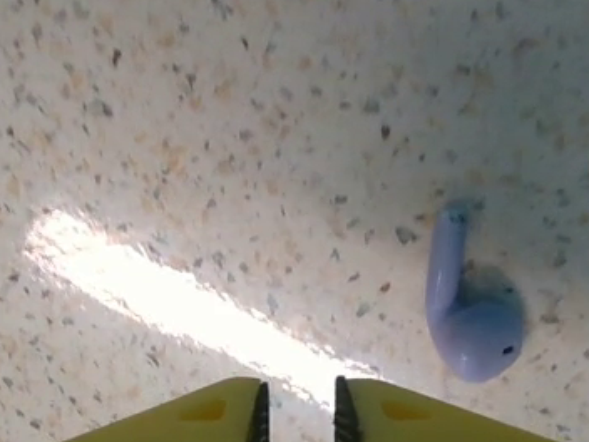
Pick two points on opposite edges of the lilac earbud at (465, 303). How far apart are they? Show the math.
Physical size ~ 2.9 cm
Endpoints: (432, 239), (502, 373)
Apparent size = sqrt((502 - 432)**2 + (373 - 239)**2) = 151 px
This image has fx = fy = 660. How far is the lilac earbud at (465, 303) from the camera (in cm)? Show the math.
Distance from the camera = focal length * physical size / apparent size = 660 * 2.9 / 151 = 12.7 cm
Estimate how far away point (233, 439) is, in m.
0.07
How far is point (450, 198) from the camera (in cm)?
12.8
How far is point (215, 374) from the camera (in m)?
0.15
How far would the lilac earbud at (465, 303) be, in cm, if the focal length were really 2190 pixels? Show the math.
Distance from the camera = focal length * physical size / apparent size = 2190 * 2.9 / 151 = 42.1 cm
